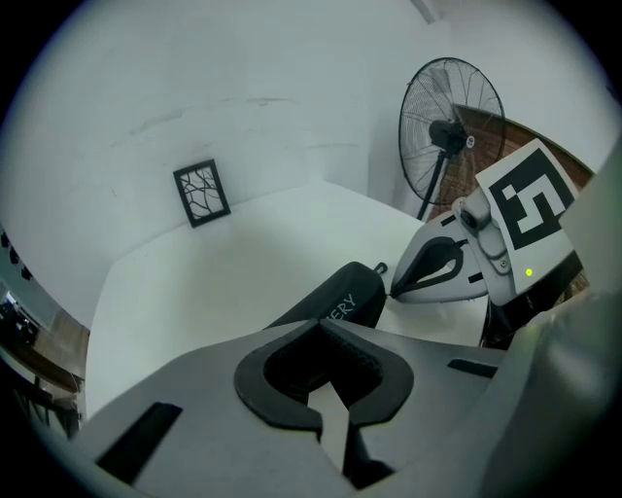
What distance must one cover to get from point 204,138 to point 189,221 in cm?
22.8

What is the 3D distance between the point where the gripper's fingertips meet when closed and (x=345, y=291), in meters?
0.037

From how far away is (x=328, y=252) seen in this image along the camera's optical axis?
0.259 m

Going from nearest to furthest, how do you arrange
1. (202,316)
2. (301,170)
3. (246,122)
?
(202,316) → (246,122) → (301,170)

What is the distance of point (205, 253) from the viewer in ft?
0.834

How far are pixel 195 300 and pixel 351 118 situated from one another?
29.46 inches

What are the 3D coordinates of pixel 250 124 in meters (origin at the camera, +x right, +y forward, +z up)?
(-0.175, 0.314, 0.336)

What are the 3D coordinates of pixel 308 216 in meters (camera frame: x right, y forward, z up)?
(-0.013, 0.352, 0.076)

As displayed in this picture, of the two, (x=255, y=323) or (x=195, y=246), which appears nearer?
(x=255, y=323)

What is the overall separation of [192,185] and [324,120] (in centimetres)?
46.9

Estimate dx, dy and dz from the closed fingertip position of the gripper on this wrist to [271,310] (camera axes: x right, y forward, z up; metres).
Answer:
(-0.063, 0.067, -0.028)

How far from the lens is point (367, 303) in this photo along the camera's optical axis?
0.134 m

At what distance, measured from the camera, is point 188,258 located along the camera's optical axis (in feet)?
0.797

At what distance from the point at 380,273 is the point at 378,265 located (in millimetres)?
17

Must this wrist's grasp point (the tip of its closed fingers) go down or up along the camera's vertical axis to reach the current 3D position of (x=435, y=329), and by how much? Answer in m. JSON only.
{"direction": "down", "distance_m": 0.056}

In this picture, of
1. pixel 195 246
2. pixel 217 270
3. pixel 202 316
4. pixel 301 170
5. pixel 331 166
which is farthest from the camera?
pixel 331 166

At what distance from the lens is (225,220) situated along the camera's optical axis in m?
0.345

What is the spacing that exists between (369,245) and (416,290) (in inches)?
5.72

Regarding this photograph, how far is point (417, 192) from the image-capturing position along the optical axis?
690 mm

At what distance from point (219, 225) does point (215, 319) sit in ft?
0.821

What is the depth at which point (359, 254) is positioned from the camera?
0.836ft

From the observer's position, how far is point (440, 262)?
0.145 metres

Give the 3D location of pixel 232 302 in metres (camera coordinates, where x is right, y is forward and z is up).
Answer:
(-0.113, 0.183, -0.076)

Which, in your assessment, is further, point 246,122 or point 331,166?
point 331,166

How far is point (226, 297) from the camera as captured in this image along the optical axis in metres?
0.188

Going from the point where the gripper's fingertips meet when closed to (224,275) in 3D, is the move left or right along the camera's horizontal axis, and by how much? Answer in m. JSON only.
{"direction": "left", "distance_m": 0.155}

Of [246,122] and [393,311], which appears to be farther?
[246,122]
